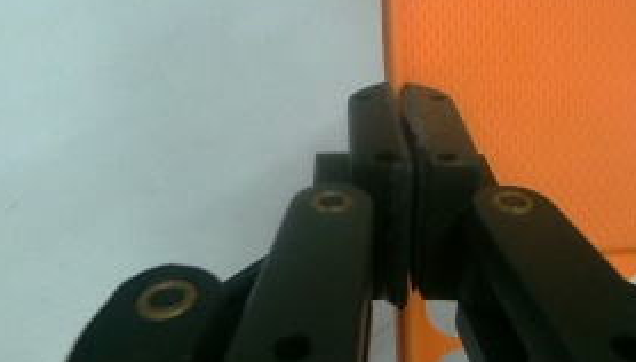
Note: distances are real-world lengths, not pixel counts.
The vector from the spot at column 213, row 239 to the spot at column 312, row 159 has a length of 5.1cm.
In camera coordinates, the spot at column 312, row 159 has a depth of 20.8cm.
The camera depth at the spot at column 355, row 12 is 22.1cm.
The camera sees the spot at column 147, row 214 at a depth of 20.3cm.
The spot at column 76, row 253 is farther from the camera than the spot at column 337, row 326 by 14.4cm.
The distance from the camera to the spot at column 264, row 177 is 20.6cm.
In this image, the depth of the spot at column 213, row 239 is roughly 20.1cm.
